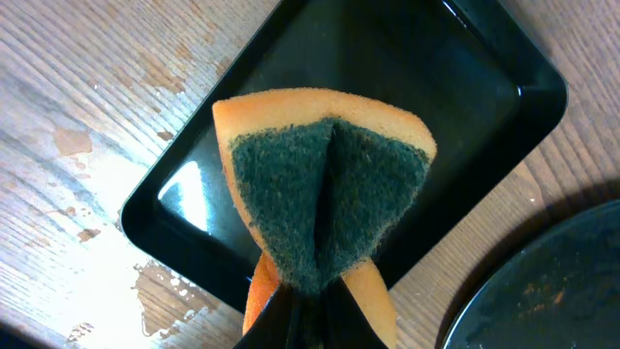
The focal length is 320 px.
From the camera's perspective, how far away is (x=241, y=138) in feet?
0.22

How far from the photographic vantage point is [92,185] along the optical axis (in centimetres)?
24.1

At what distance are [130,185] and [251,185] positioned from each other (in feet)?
0.71

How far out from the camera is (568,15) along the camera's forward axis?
0.23 metres

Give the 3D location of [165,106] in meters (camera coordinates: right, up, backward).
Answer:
(-0.107, 0.050, -0.228)

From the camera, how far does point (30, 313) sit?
0.882ft

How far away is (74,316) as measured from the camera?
273 millimetres

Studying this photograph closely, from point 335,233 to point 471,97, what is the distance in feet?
0.70

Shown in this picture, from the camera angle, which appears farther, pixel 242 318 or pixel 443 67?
pixel 242 318

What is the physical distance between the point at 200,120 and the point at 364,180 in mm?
171

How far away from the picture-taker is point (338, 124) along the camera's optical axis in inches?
2.88

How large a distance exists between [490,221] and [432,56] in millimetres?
153

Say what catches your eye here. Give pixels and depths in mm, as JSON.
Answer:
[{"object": "sponge", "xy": [325, 195], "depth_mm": 77}]

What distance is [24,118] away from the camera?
22.3 centimetres

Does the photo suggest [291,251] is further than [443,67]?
No

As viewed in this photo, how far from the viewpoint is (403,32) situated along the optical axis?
223 mm

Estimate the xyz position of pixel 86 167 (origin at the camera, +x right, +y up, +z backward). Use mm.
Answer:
(-171, 6, -236)

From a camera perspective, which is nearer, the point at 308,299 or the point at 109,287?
the point at 308,299
